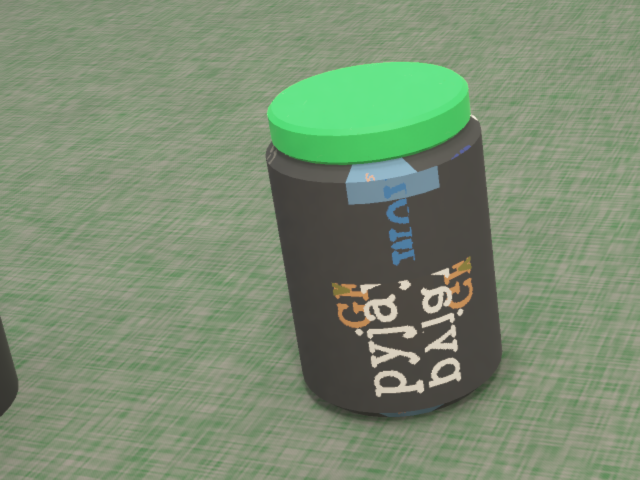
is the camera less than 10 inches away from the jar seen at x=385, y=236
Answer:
no
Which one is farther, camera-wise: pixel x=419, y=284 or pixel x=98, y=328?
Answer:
pixel x=98, y=328
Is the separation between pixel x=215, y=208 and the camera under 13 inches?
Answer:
no
